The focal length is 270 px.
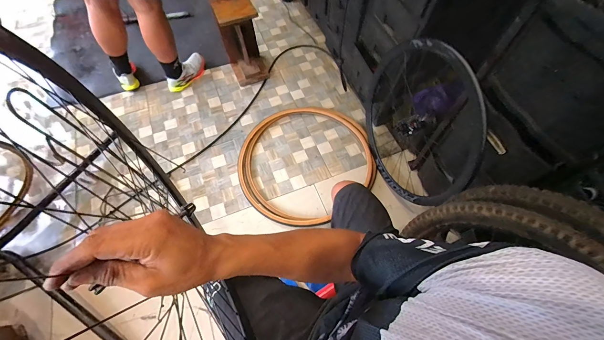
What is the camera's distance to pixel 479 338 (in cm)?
20.3

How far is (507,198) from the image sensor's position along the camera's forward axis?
0.70m

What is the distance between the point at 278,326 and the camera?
1.869ft

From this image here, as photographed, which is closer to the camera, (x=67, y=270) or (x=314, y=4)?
(x=67, y=270)

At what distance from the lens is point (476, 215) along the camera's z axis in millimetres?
702

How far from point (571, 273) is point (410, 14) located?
1.01 m

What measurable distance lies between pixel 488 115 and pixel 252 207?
951mm

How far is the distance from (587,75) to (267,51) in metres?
1.53

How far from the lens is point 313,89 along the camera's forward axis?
157.0 cm

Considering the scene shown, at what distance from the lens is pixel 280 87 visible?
159.0 centimetres

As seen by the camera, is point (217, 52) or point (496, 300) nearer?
point (496, 300)

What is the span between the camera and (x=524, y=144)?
0.72m

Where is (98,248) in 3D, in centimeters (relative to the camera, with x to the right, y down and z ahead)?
(-17.0, 6.6, 22.5)

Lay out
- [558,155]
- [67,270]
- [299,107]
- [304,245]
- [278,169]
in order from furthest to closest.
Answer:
1. [299,107]
2. [278,169]
3. [558,155]
4. [304,245]
5. [67,270]

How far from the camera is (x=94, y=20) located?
4.027ft

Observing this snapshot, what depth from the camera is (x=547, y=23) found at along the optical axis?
1.951 ft

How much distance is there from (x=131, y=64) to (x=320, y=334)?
1.72 metres

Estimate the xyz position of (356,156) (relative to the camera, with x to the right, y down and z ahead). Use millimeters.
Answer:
(281, -68, 1385)

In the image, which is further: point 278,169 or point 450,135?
point 278,169

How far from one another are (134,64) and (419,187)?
5.570 feet

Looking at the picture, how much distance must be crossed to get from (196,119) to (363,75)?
0.93m

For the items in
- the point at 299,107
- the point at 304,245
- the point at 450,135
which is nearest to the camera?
the point at 304,245

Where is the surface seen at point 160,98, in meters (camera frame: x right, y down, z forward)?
(-0.808, -0.410, 1.538)
